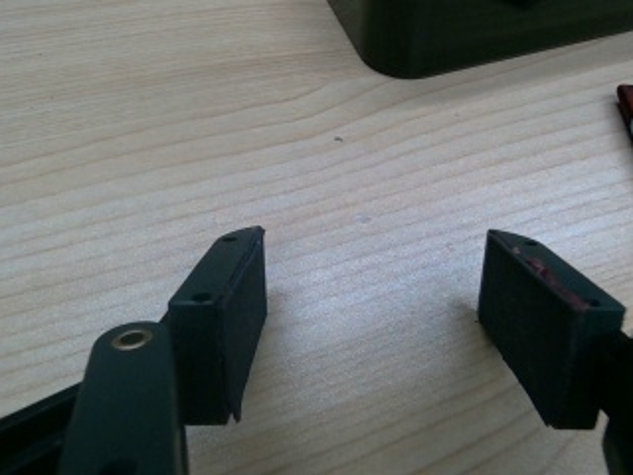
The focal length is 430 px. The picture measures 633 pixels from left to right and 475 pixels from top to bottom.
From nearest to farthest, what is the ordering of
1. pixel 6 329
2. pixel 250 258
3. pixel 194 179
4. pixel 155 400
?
pixel 155 400, pixel 250 258, pixel 6 329, pixel 194 179

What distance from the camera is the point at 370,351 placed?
0.334 feet

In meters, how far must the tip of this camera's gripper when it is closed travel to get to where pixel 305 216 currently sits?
0.02

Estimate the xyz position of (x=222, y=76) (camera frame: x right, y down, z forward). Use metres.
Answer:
(-0.033, -0.057, 0.151)

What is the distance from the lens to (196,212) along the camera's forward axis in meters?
0.12

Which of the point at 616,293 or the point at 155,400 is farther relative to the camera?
the point at 616,293

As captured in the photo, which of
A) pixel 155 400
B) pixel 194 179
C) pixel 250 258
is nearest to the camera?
pixel 155 400

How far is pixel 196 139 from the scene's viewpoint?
0.14 m

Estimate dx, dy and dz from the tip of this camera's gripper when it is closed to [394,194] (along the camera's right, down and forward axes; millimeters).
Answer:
(8, -19, 12)

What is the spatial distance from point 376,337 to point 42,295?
0.279ft

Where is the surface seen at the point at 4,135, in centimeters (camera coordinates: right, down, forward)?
(-9.9, -3.2, 13.9)

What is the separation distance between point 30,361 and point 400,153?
11.3cm

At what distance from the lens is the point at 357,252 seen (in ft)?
0.38

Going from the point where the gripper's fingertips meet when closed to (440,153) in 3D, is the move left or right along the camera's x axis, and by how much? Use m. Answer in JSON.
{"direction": "right", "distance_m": 0.024}

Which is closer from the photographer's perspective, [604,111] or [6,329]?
[6,329]

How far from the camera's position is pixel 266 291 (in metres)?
0.10

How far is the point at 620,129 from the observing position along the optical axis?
0.446 feet

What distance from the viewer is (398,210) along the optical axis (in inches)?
4.79

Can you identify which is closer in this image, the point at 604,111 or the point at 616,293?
the point at 616,293

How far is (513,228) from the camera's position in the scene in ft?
0.39

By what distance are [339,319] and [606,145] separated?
10.3cm

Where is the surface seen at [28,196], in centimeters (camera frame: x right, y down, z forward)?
(-8.3, -1.2, 12.6)

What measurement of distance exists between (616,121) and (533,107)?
0.03m

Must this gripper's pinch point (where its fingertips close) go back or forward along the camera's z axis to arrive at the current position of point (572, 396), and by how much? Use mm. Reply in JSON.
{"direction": "back", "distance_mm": 46}

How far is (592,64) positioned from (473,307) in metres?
0.11

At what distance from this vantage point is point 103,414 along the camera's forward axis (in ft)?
0.17

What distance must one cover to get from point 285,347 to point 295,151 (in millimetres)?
61
